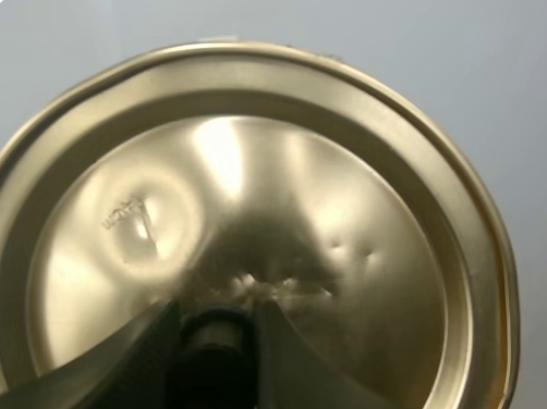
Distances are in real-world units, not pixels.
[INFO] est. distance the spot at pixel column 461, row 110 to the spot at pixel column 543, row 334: 29cm
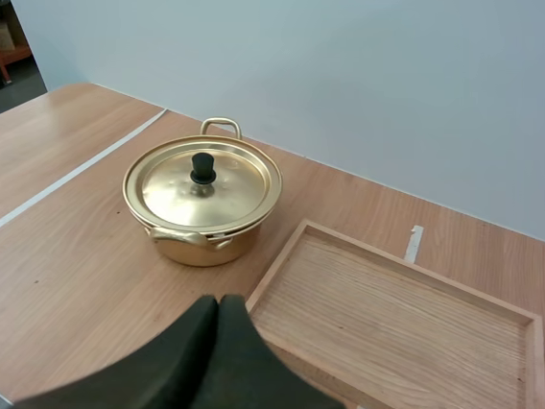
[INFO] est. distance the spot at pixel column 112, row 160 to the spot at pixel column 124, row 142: 5cm
